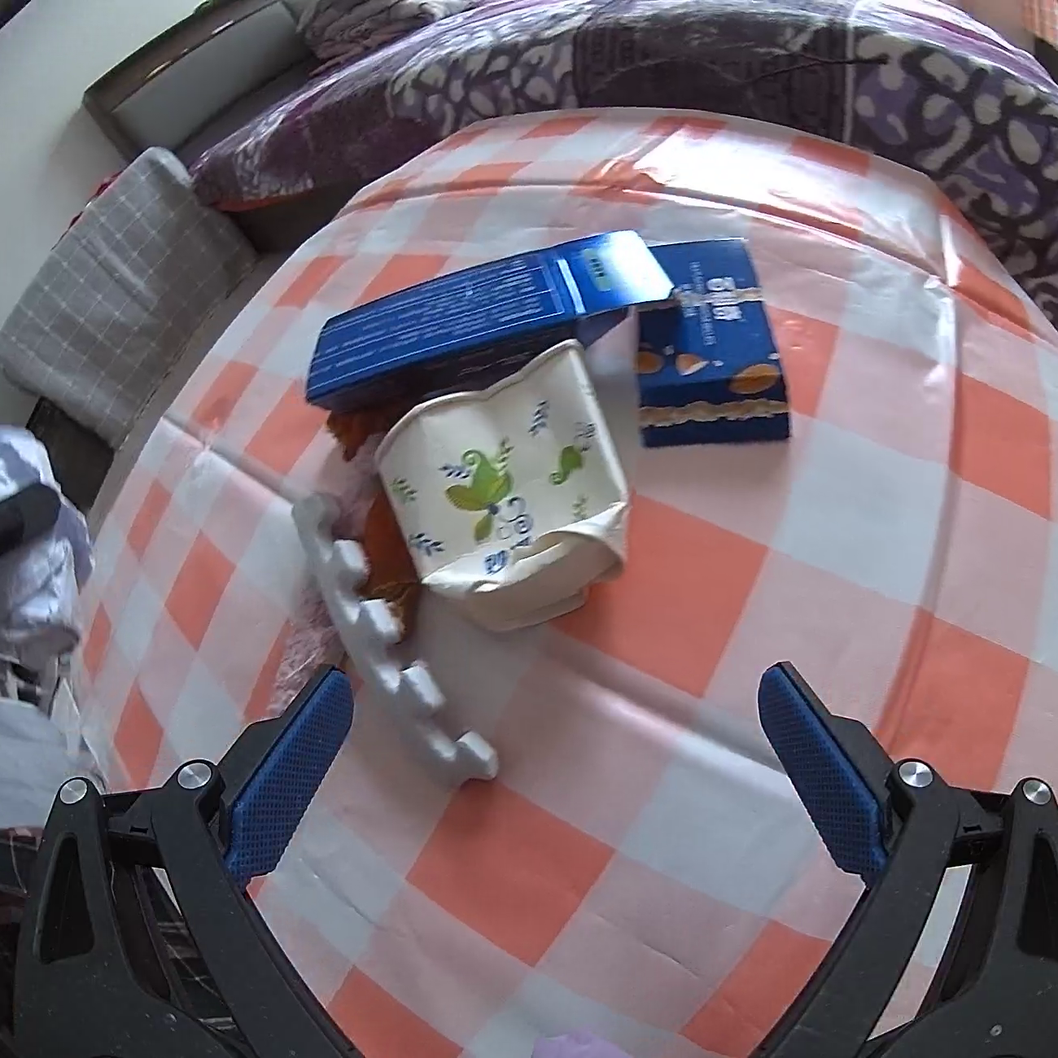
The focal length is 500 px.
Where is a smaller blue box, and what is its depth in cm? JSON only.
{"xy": [710, 361], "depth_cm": 17.2}
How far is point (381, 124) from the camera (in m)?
0.486
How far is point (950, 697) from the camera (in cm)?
12.0
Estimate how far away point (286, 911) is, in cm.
14.7
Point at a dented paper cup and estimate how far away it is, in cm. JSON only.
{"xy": [506, 483], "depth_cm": 16.7}
